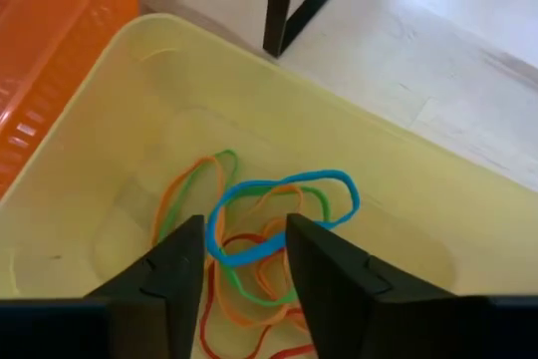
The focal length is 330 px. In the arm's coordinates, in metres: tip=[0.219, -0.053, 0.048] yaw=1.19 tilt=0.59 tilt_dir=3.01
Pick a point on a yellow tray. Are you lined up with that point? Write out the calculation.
Yellow tray: at (179, 99)
Where the gripper would land: (262, 238)
Gap right in the picture ≈ -0.046 m
Gap up in the picture ≈ 0.080 m
Picture right, in the arm's axes = (cos(yaw), sin(yaw)) = (cos(1.19), sin(1.19)) = (0.372, 0.928)
Picture up, in the arm's axes = (-sin(yaw), cos(yaw)) = (-0.928, 0.372)
Move = gap right · picture right + gap up · picture up = -0.046 · (0.372, 0.928) + 0.080 · (-0.928, 0.372) = (-0.091, -0.013) m
Target = tip + move = (0.219, -0.053) + (-0.091, -0.013) = (0.128, -0.066) m
Length of the move = √((-0.091)² + (-0.013)²) = 0.092 m
Lined up (within 0.02 m)? 0.092 ≥ 0.02, so no
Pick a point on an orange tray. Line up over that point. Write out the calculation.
Orange tray: at (2, 54)
Where the gripper would land: (262, 238)
Gap right in the picture ≈ -0.162 m
Gap up in the picture ≈ 0.115 m
Picture right, in the arm's axes = (cos(yaw), sin(yaw)) = (cos(1.19), sin(1.19)) = (0.372, 0.928)
Picture up, in the arm's axes = (-sin(yaw), cos(yaw)) = (-0.928, 0.372)
Move = gap right · picture right + gap up · picture up = -0.162 · (0.372, 0.928) + 0.115 · (-0.928, 0.372) = (-0.167, -0.108) m
Target = tip + move = (0.219, -0.053) + (-0.167, -0.108) = (0.052, -0.161) m
Length of the move = √((-0.167)² + (-0.108)²) = 0.199 m
Lined up before moving (within 0.02 m)? 0.199 ≥ 0.02, so no
